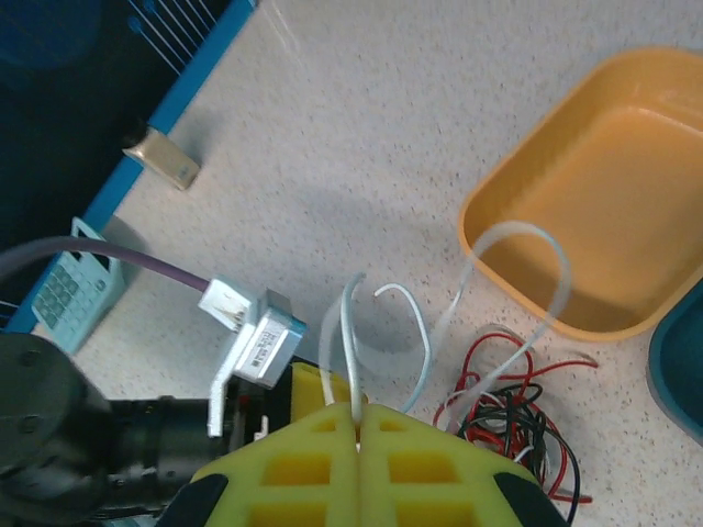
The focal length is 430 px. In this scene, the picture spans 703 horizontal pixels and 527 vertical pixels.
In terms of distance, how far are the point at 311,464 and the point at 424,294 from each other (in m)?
0.34

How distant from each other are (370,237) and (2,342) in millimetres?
327

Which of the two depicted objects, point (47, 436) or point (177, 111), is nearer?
point (47, 436)

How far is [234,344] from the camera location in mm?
219

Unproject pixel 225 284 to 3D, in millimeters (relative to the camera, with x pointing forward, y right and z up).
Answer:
(247, -73, -10)

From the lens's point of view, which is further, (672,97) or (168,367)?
(168,367)

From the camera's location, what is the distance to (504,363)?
36.0 centimetres

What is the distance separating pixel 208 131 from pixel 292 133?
141 millimetres

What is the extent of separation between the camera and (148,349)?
0.49 m

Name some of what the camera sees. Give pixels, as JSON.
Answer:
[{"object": "white strand", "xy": [562, 288]}]

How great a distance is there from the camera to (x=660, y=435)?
0.31 m

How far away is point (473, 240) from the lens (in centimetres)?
36.6

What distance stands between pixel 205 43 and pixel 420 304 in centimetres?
58.6

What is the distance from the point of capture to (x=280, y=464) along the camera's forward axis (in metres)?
0.07

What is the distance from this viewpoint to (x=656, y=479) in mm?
301

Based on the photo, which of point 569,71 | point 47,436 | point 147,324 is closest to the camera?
point 47,436

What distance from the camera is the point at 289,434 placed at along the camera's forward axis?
3.00 inches

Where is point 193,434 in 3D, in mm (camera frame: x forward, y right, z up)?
(229, -85, -89)
